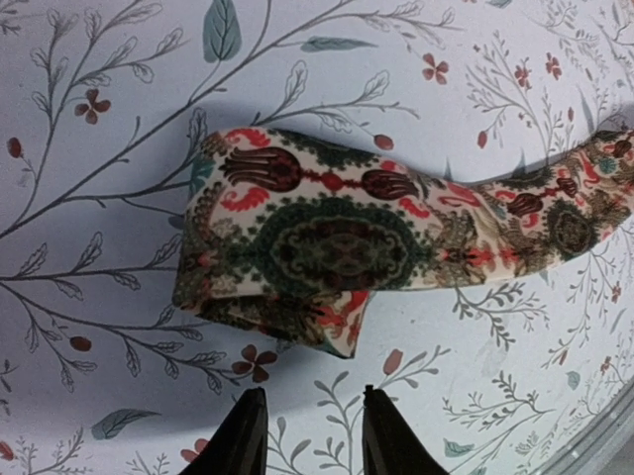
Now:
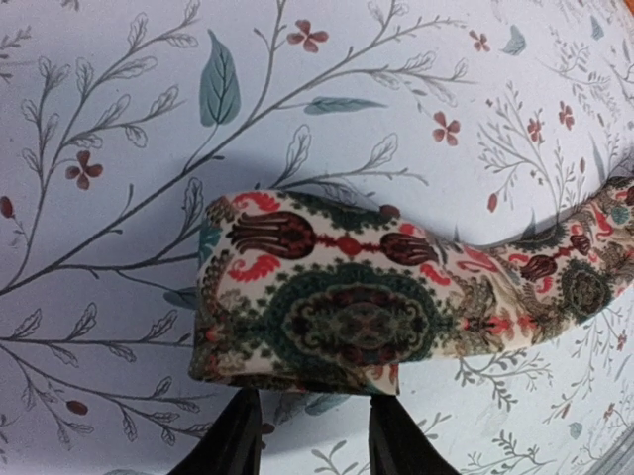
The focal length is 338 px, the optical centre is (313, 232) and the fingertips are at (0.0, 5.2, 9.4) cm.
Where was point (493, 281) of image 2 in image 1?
[475, 215]
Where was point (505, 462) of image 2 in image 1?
[506, 406]
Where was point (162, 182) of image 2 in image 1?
[168, 113]
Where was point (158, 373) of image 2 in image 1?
[162, 300]
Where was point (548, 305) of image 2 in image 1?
[533, 239]
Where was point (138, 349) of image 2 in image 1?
[142, 276]
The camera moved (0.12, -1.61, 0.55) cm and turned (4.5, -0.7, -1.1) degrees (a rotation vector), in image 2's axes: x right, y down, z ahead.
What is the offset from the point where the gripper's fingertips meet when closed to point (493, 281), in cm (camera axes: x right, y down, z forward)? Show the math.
In image 1: (475, 215)
Lens distortion: too large to triangulate
Estimated depth: about 10.8 cm
Right of the camera: about 6.4 cm
Down from the camera: about 1.7 cm
Offset = (right, down, depth) - fingertips = (6.4, 1.7, 10.8) - (0.0, 5.2, 9.4) = (6.4, -3.5, 1.4) cm
Is that point where the fingertips would close? no
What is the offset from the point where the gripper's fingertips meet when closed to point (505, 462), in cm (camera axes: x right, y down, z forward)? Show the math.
In image 1: (506, 406)
Lens distortion: too large to triangulate
Estimated depth: about 13.5 cm
Right of the camera: about 10.5 cm
Down from the camera: about 12.6 cm
Offset = (right, down, depth) - fingertips = (10.5, 12.6, 13.5) - (0.0, 5.2, 9.4) = (10.5, 7.4, 4.1) cm
Is that point where the fingertips would close? no
